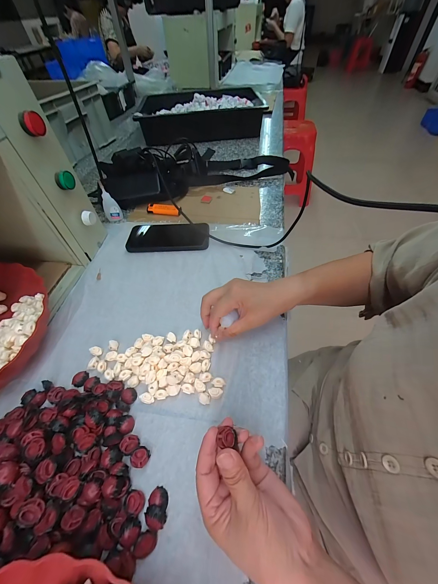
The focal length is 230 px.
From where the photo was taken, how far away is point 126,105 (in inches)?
44.70

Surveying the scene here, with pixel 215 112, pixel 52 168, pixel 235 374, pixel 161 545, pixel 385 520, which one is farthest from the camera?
pixel 215 112

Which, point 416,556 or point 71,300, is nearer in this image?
point 416,556

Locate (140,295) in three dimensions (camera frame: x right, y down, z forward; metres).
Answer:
(-0.136, 0.006, 0.392)

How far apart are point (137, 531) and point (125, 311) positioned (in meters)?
0.257

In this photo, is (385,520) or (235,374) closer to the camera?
(385,520)

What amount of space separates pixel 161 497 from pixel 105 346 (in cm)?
19.8

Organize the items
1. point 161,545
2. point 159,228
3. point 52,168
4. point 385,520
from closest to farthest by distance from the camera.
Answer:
point 385,520 < point 161,545 < point 52,168 < point 159,228

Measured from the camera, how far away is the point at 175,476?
0.779 ft

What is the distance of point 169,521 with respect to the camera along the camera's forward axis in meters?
0.216

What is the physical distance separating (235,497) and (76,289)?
391 mm

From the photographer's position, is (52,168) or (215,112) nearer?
(52,168)

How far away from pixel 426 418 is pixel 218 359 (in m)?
0.214

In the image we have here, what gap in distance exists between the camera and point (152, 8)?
51.67 inches

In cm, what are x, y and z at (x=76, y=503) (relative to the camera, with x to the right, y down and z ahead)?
(-13.6, 20.1, 21.6)

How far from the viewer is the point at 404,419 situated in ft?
0.606

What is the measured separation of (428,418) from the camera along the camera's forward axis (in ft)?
0.566

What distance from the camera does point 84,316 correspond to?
367 mm

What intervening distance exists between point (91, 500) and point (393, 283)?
0.412m

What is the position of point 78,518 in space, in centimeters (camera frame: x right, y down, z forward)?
(-12.7, 20.5, 20.5)

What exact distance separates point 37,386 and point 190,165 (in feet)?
1.955

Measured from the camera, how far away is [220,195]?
582 millimetres

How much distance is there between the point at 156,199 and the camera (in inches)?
22.16
